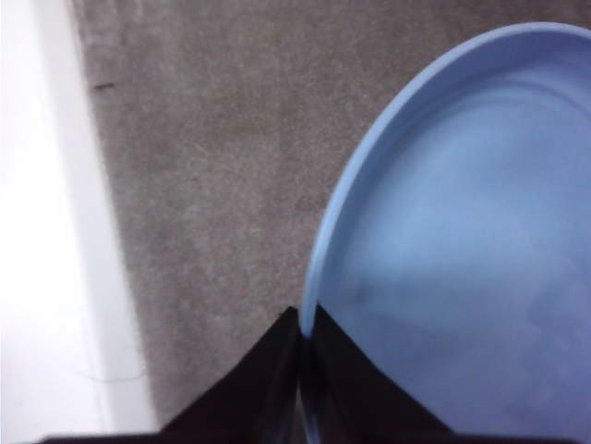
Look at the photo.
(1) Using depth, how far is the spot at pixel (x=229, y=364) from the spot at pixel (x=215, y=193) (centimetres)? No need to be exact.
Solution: 7
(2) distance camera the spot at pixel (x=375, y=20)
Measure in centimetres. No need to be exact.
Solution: 20
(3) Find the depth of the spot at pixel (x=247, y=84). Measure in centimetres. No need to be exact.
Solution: 19
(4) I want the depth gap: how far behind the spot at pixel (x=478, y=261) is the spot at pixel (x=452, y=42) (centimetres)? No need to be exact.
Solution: 6
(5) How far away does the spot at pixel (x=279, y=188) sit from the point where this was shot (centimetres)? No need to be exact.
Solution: 18
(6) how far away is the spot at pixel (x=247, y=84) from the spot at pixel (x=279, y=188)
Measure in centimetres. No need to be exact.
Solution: 5
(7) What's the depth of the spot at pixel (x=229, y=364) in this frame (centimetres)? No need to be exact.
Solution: 17
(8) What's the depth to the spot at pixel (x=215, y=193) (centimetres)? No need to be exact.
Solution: 18
